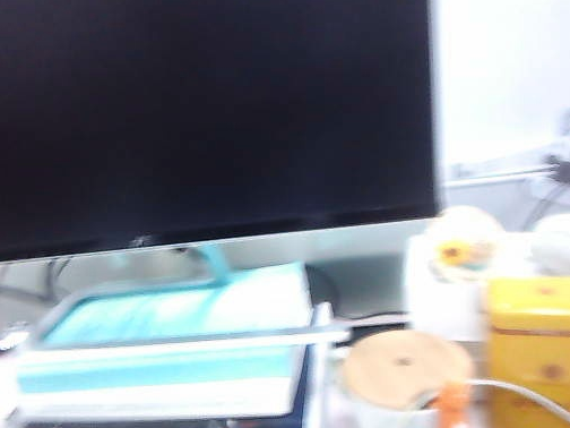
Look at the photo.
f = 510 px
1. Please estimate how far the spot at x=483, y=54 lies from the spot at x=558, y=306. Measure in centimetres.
Just about 38.7 cm.
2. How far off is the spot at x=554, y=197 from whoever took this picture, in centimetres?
Close to 57.8 cm.
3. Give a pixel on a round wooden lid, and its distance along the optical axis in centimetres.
x=406, y=394, 38.0 cm
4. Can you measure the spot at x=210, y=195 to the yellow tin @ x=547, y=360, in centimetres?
Close to 29.5 cm.
